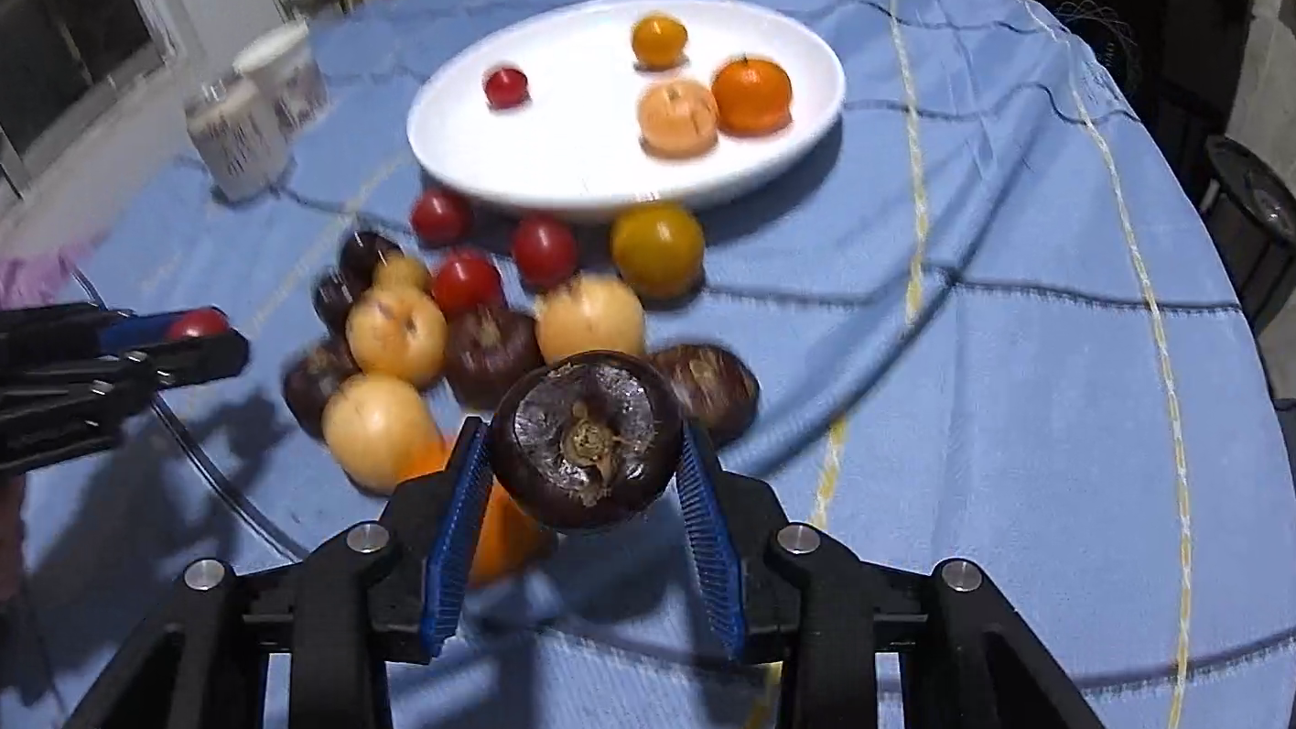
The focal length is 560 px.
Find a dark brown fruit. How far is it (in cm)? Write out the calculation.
Pixel: (589, 432)
Endpoints: (496, 478), (678, 406)
Span in pixels = √((678 - 496)² + (478 - 406)²) = 196 px
Real span ≈ 4.0 cm
Distance from the camera = focal length × real span / span in pixels = 560 × 4.0 / 196 = 11.4 cm
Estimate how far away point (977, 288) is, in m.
0.199
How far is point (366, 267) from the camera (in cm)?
25.1
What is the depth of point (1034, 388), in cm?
16.2
